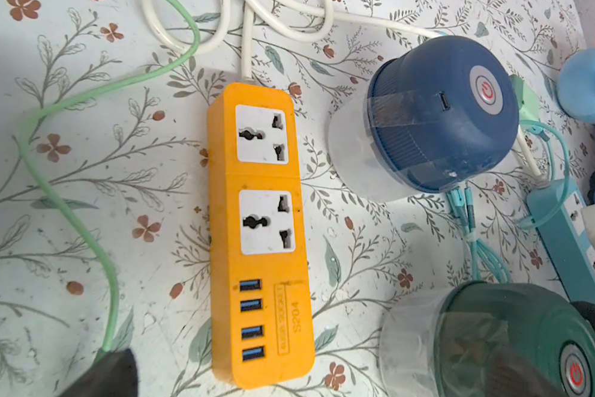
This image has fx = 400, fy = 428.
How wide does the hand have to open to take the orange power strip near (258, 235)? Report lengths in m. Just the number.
0.052
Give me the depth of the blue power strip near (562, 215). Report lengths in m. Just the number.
0.388
